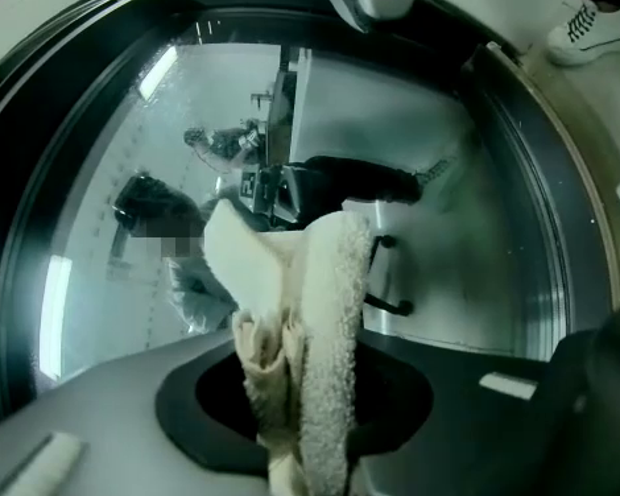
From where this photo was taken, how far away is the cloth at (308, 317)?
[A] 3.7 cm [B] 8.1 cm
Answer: B
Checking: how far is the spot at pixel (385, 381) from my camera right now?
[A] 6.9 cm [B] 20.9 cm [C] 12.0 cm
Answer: A
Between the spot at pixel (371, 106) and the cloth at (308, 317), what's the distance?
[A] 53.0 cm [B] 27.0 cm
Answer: A
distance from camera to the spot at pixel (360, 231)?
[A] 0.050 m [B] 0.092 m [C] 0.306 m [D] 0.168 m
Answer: B
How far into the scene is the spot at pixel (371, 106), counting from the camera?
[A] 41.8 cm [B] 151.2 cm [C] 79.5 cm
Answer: A
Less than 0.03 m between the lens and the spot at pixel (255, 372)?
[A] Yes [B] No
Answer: B
